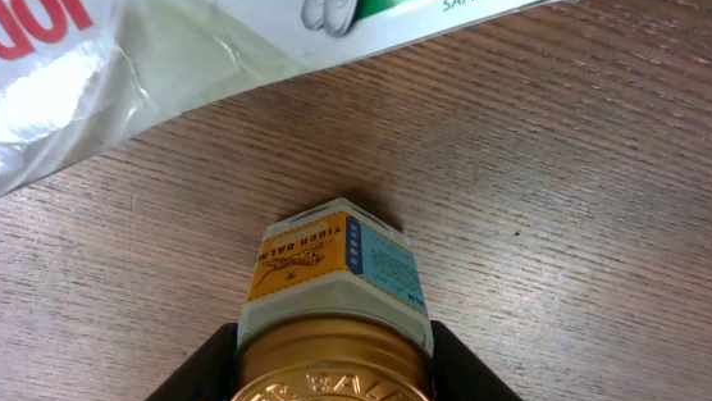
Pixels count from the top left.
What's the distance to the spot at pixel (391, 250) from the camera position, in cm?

10.3

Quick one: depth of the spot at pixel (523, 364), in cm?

14.0

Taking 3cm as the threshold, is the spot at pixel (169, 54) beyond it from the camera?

Yes.

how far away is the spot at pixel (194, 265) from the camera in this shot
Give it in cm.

11.9

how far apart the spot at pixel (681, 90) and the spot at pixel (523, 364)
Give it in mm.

93

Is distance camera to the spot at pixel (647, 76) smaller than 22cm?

Yes.

